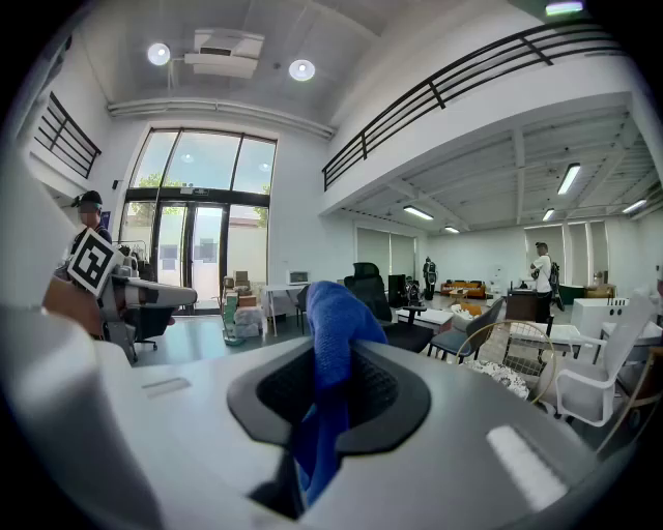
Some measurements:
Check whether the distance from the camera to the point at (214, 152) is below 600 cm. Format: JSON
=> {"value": true}
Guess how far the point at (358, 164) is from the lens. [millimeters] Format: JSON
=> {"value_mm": 2453}
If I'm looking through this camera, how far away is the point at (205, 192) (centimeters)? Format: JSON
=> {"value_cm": 265}
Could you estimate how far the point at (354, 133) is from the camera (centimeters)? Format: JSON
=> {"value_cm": 285}
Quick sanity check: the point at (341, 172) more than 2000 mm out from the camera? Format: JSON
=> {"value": true}
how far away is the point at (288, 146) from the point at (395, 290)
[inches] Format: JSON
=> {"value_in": 198}
